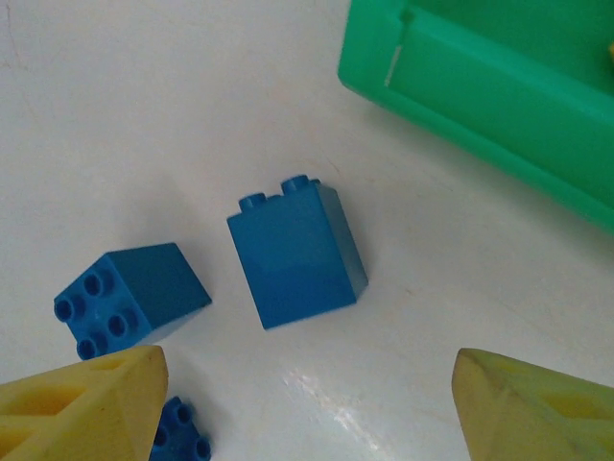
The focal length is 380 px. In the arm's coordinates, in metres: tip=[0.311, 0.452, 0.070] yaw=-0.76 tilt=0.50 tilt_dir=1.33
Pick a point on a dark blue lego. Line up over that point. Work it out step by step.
Dark blue lego: at (177, 442)
Spot straight below the gripper: (346, 314)
Offset right in the image: about -0.065 m
Offset up in the image: about -0.054 m
Image right, in the arm's axes = (cos(yaw), sin(yaw)) = (cos(-0.76), sin(-0.76)) = (0.725, -0.689)
Image up, in the arm's axes = (-sin(yaw), cos(yaw)) = (0.689, 0.725)
Move = offset right * image right + offset up * image up = -0.065 * (0.725, -0.689) + (-0.054) * (0.689, 0.725) = (-0.084, 0.006) m
New position = tip + move = (0.311, 0.452) + (-0.084, 0.006) = (0.227, 0.458) m
Length of the move = sqrt((-0.084)^2 + 0.006^2) = 0.084 m
Already lined up (within 0.02 m)? 0.084 >= 0.02, so no
